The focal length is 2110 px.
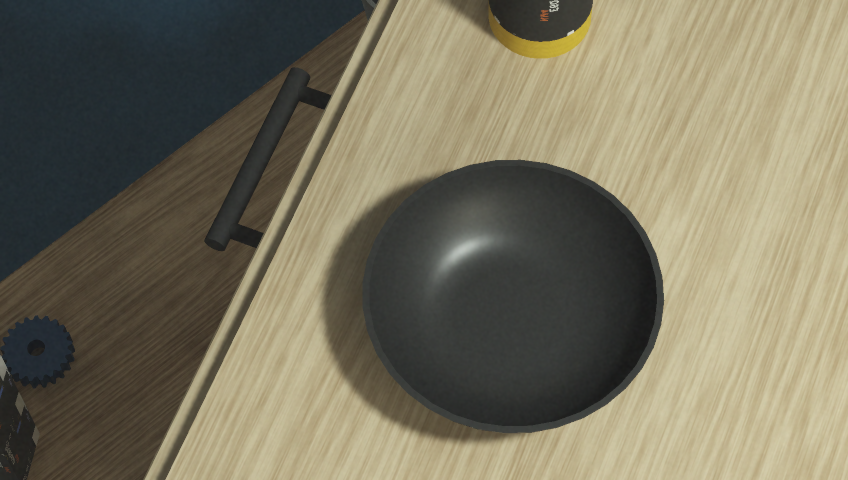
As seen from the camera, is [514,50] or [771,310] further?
[514,50]

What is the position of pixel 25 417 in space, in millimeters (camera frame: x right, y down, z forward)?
(-238, 106, 1258)

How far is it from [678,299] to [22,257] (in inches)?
50.95

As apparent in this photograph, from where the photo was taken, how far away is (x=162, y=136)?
217.5 centimetres

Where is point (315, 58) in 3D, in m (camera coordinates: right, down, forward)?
(-0.073, -0.122, 1.414)

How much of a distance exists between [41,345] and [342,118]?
1.377 feet

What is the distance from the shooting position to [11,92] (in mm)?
2202

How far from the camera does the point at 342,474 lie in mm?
895

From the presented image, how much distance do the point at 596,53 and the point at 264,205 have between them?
42.6 cm

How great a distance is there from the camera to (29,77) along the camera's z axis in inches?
87.00

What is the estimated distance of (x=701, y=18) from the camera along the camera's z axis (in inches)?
39.10

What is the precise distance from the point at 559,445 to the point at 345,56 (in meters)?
0.567

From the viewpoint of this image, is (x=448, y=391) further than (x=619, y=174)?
No

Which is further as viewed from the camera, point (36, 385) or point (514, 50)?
point (36, 385)

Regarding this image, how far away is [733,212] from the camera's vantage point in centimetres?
94.7

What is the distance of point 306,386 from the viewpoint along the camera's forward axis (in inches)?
35.95

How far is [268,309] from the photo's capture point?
0.930 metres

